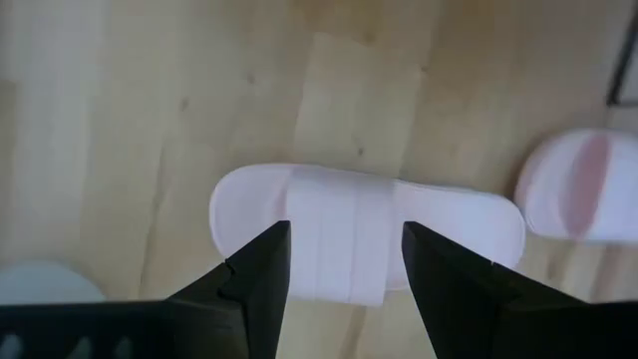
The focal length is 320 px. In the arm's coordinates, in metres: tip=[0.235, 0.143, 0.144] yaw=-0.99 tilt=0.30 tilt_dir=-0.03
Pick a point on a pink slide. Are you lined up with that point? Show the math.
Pink slide: pixel (576, 189)
Where the gripper would land: (310, 197)
Error right in the picture ~ 0.227 m
Error up in the picture ~ -0.004 m
Picture right, in the arm's axes = (cos(yaw), sin(yaw)) = (cos(-0.99), sin(-0.99)) = (0.549, -0.836)
Picture up, in the arm's axes = (-sin(yaw), cos(yaw)) = (0.836, 0.549)
Move = error right * picture right + error up * picture up = 0.227 * (0.549, -0.836) + (-0.004) * (0.836, 0.549) = (0.121, -0.192) m
Goal = tip + move = (0.235, 0.143) + (0.121, -0.192) = (0.356, -0.049) m
Length of the move = sqrt(0.121**2 + (-0.192)**2) = 0.227 m
Lined up (within 0.02 m)? 0.227 >= 0.02, so no
